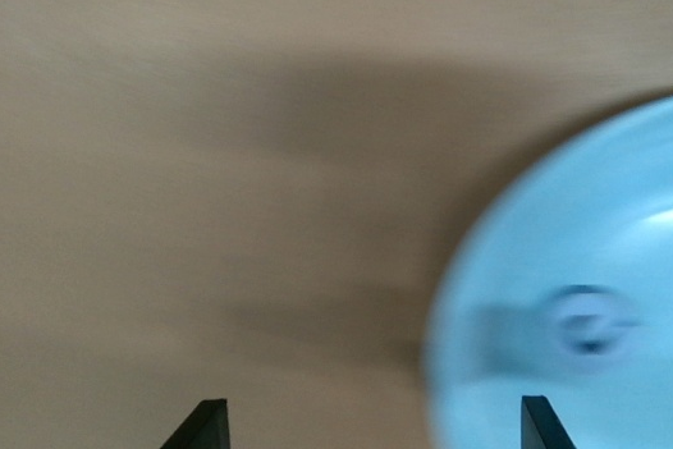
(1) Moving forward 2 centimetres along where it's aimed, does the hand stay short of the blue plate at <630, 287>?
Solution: No
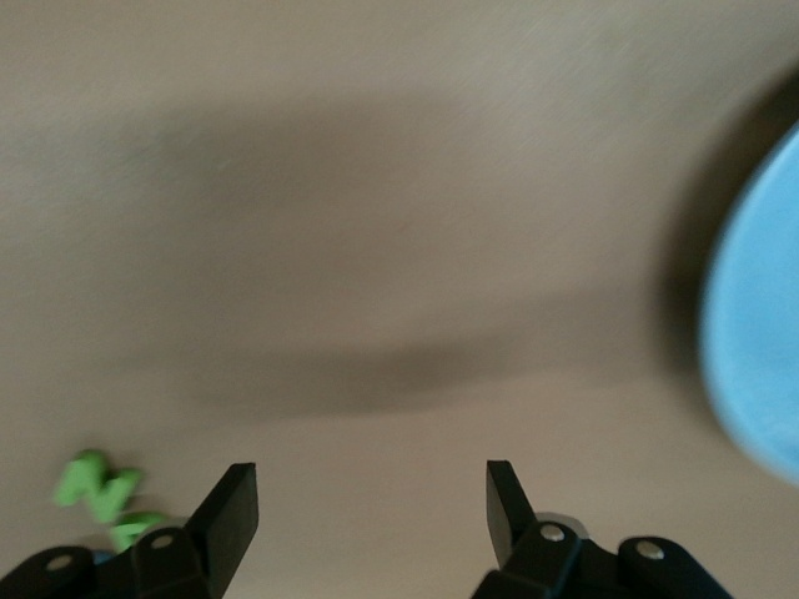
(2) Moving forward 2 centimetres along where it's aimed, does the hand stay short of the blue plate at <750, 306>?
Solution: Yes
